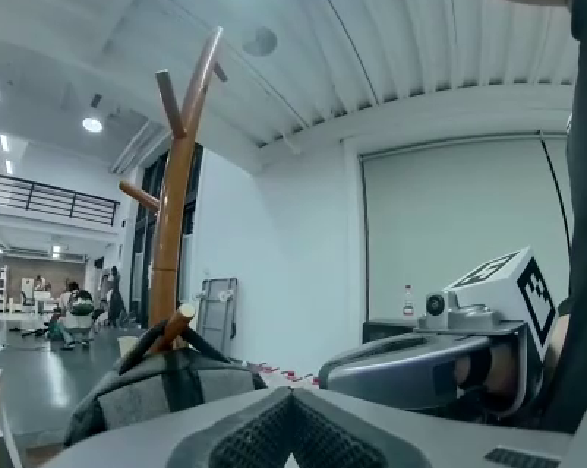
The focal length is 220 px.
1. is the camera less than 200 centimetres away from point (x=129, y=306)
no
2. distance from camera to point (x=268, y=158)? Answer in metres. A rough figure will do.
about 2.61 metres
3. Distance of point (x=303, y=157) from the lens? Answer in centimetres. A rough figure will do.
about 241 centimetres
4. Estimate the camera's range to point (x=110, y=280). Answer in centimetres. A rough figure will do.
about 373 centimetres
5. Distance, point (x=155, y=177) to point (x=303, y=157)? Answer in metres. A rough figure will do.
about 3.68 metres
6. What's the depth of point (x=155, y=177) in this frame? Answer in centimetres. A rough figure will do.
about 440 centimetres
